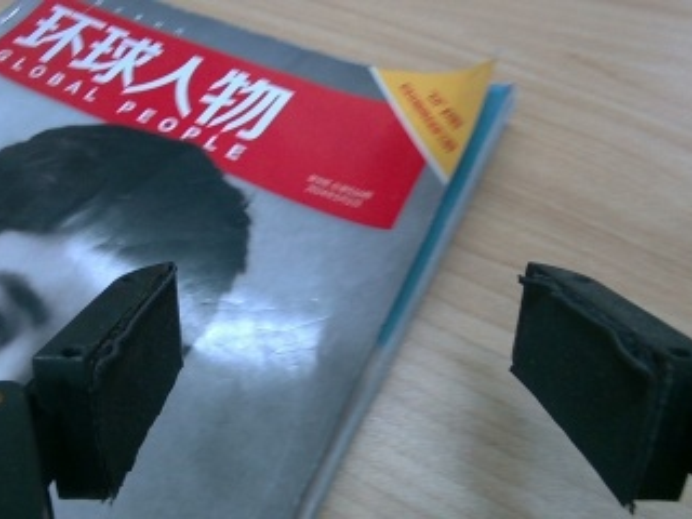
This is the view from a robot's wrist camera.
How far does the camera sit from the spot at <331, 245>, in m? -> about 0.145m
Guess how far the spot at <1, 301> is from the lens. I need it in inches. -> about 5.0in
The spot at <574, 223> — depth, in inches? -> about 5.9in
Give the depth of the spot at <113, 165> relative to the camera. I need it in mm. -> about 157mm
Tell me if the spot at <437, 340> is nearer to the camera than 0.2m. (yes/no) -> yes
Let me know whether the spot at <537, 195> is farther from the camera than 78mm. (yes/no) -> yes
